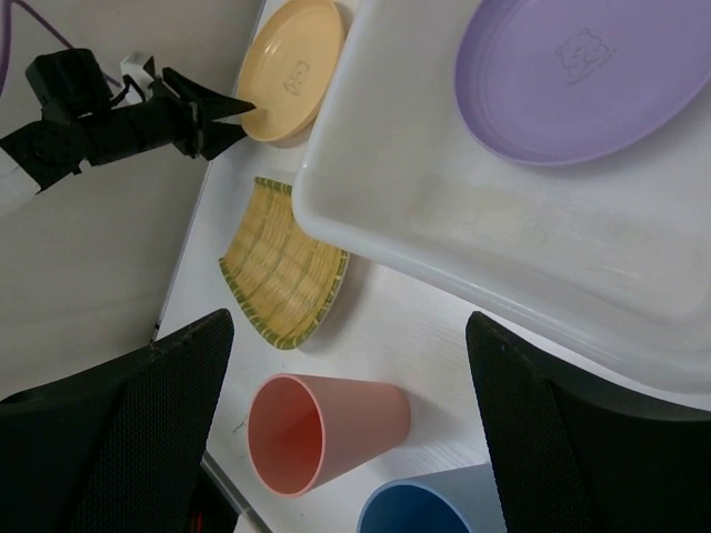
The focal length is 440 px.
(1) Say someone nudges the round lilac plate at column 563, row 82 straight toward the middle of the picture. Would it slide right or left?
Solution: left
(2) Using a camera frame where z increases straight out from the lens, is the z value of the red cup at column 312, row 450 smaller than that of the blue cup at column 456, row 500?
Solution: no
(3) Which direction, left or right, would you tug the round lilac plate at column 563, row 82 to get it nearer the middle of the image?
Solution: left
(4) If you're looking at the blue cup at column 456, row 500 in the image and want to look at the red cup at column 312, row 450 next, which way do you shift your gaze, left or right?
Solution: left
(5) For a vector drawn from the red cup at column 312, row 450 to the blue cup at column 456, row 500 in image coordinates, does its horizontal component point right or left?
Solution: right
